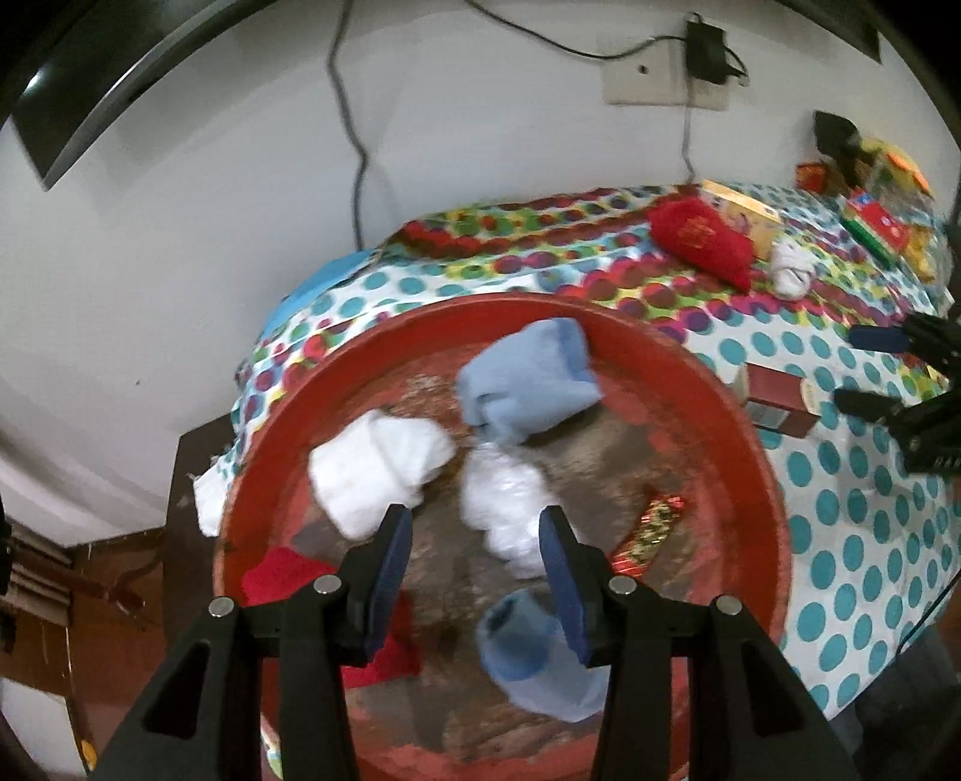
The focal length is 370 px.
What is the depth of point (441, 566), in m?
0.194
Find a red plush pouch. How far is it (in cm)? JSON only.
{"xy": [703, 241], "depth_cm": 23.9}
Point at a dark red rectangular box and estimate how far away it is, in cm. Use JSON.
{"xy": [780, 403], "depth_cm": 16.6}
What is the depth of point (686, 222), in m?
0.238
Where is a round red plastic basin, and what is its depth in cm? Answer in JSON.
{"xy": [691, 360], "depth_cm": 18.4}
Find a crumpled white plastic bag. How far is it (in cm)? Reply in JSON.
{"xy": [511, 505], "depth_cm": 17.1}
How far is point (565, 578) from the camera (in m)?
0.085
